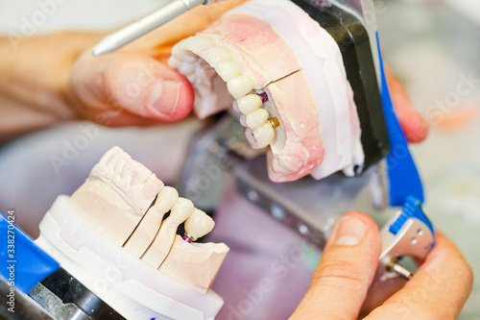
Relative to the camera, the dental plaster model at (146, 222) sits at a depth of 0.249 m.
